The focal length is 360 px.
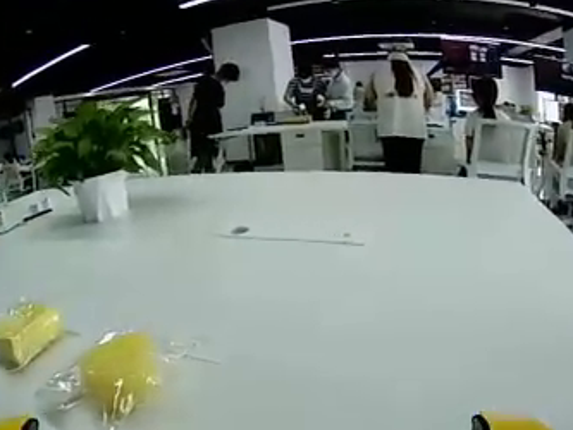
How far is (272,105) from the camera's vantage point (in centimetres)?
549.4

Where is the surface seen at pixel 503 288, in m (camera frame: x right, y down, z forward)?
(0.308, 0.092, 0.440)

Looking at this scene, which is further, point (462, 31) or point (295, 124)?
point (462, 31)

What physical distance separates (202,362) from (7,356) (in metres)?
0.264

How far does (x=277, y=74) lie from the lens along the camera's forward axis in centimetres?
545.1

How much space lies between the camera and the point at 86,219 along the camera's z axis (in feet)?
2.998

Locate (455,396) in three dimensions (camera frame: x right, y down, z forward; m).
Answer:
(0.154, 0.154, 0.268)

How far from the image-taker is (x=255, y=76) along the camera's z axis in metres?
5.446

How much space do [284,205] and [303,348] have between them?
566 mm

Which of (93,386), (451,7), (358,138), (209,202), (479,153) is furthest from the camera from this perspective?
(451,7)

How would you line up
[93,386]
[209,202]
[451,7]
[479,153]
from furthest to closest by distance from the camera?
1. [451,7]
2. [479,153]
3. [209,202]
4. [93,386]

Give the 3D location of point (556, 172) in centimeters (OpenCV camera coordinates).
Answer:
(203.3, -39.5, 217.2)

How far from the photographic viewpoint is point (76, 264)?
2.089ft

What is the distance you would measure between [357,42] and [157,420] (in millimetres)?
6740

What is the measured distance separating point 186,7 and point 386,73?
3049 millimetres

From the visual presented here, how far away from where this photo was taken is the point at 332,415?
26.5cm

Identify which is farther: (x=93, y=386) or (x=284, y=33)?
(x=284, y=33)

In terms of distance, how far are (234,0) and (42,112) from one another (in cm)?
402.8

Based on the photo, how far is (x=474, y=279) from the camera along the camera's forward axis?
47.5cm

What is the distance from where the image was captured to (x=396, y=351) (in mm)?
340

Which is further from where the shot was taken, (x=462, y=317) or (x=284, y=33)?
(x=284, y=33)

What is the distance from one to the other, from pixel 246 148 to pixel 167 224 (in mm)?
3926

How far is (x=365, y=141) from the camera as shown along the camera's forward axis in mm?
3406
